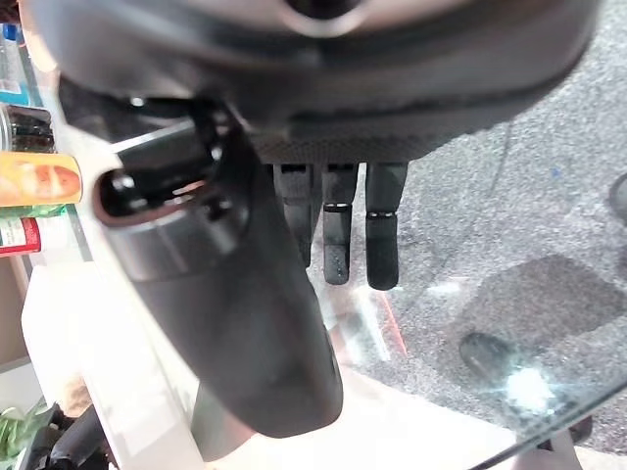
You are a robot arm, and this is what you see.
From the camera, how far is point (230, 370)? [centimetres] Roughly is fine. 7 cm.
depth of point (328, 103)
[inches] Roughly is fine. 2 in.
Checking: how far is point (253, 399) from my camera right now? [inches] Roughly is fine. 3 in.
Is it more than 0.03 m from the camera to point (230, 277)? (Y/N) Y.
